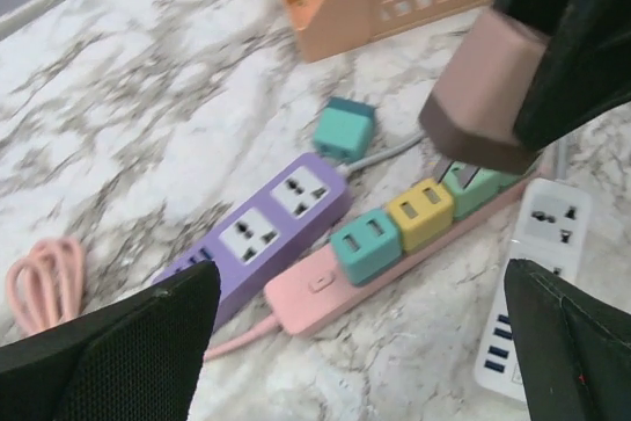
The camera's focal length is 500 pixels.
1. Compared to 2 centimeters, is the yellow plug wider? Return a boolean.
True
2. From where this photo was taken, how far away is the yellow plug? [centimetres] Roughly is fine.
32
